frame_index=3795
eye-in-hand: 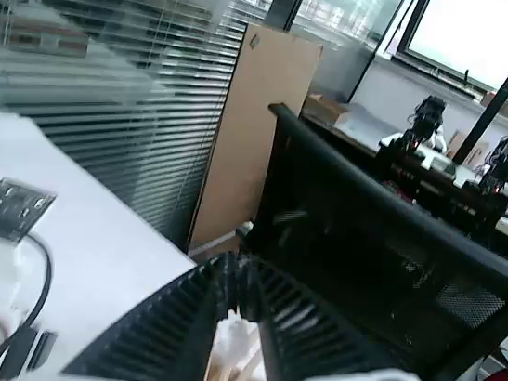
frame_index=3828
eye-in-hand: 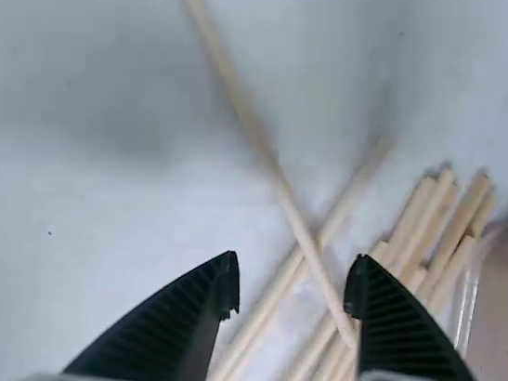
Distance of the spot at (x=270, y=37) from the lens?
approx. 14.5 centimetres
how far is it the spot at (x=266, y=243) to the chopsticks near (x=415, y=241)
approx. 6.4 centimetres
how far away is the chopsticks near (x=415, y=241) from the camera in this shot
approx. 17.4 centimetres
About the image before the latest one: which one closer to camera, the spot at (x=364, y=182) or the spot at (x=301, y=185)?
the spot at (x=364, y=182)
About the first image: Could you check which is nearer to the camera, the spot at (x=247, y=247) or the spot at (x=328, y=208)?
the spot at (x=328, y=208)
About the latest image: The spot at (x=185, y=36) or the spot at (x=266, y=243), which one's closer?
the spot at (x=185, y=36)
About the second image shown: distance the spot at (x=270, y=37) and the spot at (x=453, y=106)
approx. 7.8 centimetres
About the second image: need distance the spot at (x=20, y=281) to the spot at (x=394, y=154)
approx. 14.5 centimetres
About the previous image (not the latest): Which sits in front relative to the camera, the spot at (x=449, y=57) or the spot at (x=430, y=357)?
the spot at (x=430, y=357)
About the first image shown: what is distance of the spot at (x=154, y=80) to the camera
approx. 97.8 centimetres
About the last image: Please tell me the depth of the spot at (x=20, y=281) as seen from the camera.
approx. 14.8 centimetres
